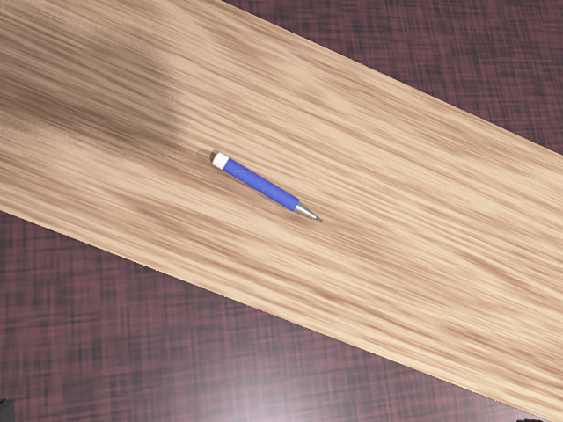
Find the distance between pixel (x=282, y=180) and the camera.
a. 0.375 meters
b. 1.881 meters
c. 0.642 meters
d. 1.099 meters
a

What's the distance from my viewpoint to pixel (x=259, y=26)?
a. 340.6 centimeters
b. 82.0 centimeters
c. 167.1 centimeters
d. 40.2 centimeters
d

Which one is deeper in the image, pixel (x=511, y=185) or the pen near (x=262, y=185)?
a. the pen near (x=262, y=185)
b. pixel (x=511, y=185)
b

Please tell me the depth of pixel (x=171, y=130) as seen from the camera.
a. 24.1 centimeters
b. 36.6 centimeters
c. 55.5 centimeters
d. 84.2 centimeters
b

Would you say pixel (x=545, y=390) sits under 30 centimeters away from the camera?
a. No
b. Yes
a

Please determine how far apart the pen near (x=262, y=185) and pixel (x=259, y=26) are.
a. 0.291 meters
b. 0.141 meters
b

